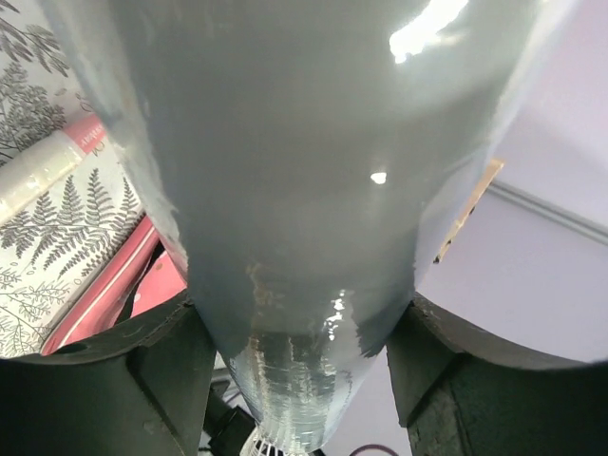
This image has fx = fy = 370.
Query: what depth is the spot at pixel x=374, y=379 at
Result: Roughly 0.909 metres.
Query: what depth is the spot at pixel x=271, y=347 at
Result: Roughly 0.094 metres.
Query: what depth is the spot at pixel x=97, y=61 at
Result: Roughly 0.048 metres.
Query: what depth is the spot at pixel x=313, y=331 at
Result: Roughly 0.086 metres.
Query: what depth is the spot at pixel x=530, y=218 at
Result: Roughly 0.921 metres.
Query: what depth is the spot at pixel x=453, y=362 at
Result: Roughly 0.073 metres.
